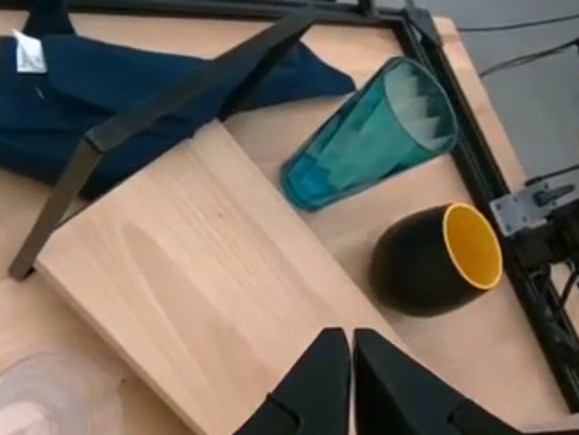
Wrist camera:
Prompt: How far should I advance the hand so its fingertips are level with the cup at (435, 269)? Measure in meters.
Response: 0.379 m

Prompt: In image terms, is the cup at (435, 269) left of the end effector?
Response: no

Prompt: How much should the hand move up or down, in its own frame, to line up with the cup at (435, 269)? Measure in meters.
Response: down 0.126 m

